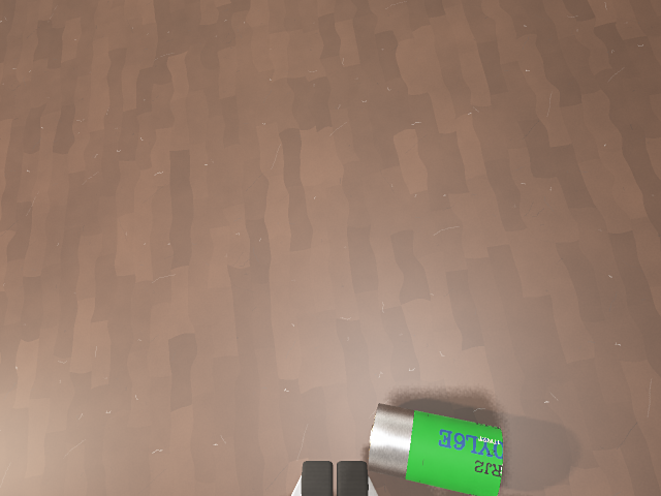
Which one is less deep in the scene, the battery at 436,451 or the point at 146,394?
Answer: The battery at 436,451
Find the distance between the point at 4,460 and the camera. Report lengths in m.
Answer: 0.288 m
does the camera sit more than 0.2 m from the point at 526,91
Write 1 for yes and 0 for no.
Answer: 1
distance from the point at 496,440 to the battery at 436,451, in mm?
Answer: 29 mm
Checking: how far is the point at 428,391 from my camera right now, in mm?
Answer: 264 mm
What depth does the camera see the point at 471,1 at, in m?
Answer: 0.346 m
